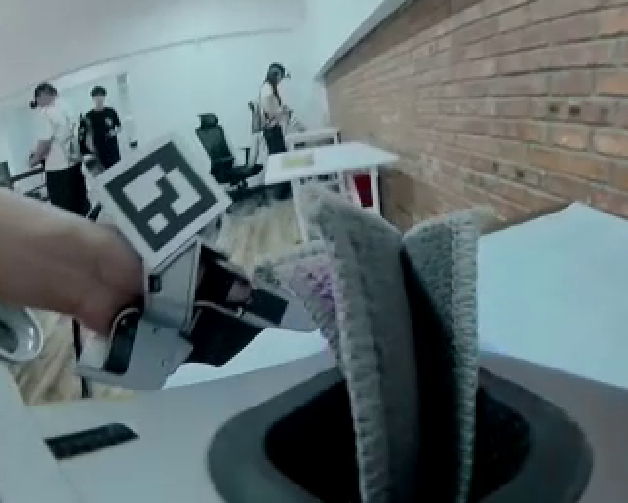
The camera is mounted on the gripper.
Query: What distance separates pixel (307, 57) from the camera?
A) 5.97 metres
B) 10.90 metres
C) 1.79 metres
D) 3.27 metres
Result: D)
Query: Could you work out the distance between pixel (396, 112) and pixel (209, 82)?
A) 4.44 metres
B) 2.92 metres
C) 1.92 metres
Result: B)
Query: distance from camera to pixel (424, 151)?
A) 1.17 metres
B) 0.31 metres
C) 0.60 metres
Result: A)
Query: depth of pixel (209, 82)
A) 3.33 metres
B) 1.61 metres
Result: A)
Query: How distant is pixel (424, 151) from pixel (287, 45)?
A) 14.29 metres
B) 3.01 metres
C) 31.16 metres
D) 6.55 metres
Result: B)
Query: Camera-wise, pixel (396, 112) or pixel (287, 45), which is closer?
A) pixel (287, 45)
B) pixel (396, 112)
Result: B)
